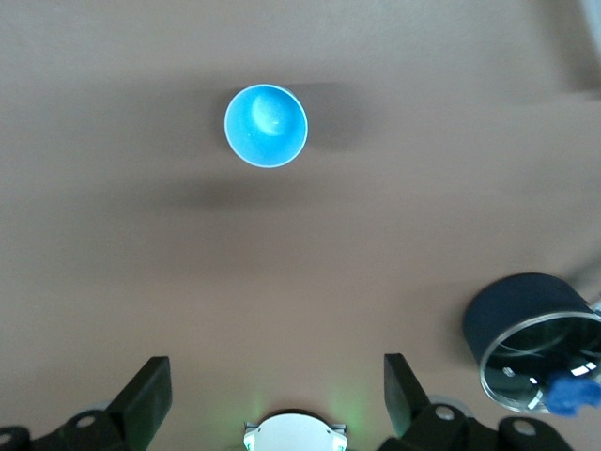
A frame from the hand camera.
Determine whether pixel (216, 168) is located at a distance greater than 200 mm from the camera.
yes
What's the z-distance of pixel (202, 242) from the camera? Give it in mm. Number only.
489
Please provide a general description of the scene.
The photo shows a plain, pale surface with a bright blue, round, open vessel resting on it. A dark cylindrical object with a shiny rim lies at the right, with something blue at its edge. Two black gripper fingers and a white rounded part with a greenish glow appear along the bottom.
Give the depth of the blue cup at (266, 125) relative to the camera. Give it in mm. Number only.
404
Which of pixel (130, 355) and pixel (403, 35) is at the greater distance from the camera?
pixel (130, 355)
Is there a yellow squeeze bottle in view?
No, there is no yellow squeeze bottle in view.
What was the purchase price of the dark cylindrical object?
The photo cannot show that.
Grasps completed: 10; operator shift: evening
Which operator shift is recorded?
The recorded operator shift is evening.
